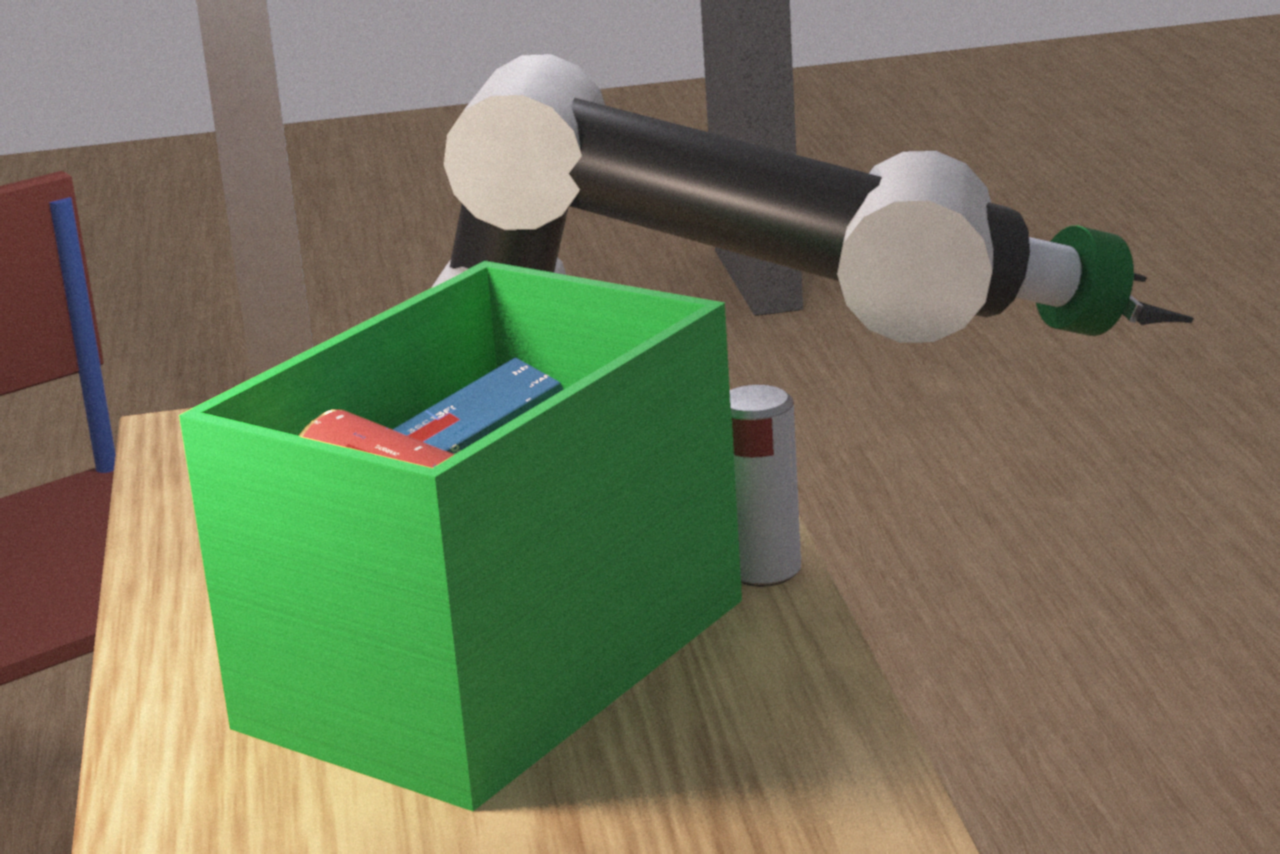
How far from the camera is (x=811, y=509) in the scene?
377.3 centimetres

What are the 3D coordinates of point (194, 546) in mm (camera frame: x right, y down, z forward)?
(-335, 90, 1744)

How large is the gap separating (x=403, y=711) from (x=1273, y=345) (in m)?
3.187

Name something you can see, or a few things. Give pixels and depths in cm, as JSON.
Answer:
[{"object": "can", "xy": [766, 484], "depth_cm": 158.6}]

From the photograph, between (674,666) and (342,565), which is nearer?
(342,565)

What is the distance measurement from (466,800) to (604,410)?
25.0 cm

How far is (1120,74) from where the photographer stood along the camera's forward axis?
6.020 metres

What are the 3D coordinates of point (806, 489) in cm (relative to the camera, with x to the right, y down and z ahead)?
(27.6, 10.3, 384.4)

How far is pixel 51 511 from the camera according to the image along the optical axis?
2858mm

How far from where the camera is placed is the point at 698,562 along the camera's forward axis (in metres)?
1.547

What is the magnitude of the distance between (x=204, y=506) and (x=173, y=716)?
17.0 centimetres

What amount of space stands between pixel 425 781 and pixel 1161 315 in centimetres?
69.5

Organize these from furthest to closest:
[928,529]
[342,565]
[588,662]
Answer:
[928,529] > [588,662] > [342,565]

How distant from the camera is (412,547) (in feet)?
4.354

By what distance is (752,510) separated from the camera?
5.229 ft

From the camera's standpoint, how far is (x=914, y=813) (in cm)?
134.9

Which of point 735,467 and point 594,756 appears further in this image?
point 735,467

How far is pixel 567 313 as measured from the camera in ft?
5.207
